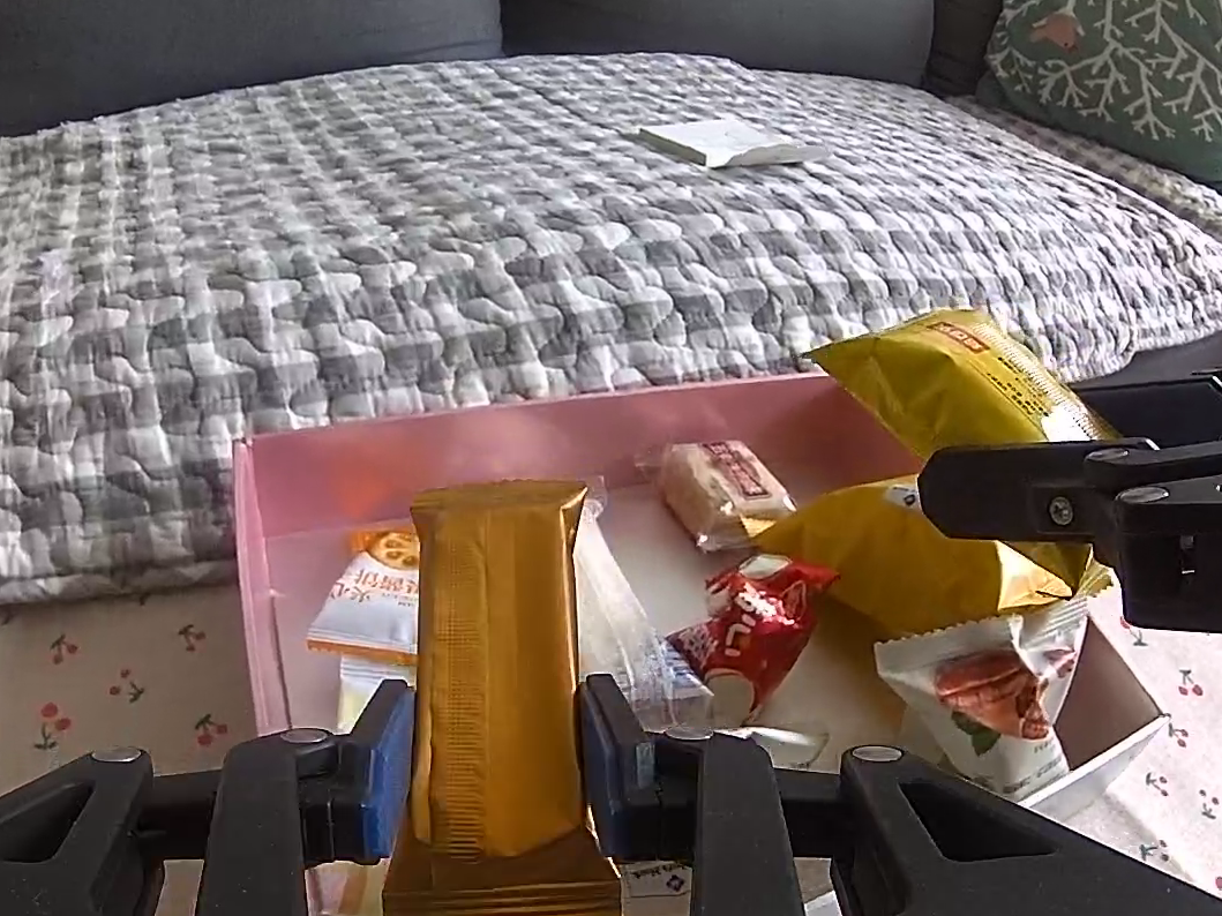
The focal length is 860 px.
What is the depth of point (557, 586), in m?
0.150
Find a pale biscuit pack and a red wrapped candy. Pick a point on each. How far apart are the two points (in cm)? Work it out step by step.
Pale biscuit pack: at (720, 479), depth ~ 31.0 cm
Red wrapped candy: at (746, 633), depth ~ 23.7 cm
Offset across the image ~ 4.6 cm
Depth offset = 31.0 - 23.7 = 7.3 cm
Distance = sqrt(offset across the image**2 + depth offset**2) = sqrt(4.6**2 + 7.3**2) = 8.6 cm
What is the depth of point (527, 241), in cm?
37.3
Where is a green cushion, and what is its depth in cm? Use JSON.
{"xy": [1136, 29], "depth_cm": 71.6}
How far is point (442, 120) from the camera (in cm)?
55.0
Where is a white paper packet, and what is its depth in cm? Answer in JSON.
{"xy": [728, 144], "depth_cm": 48.4}
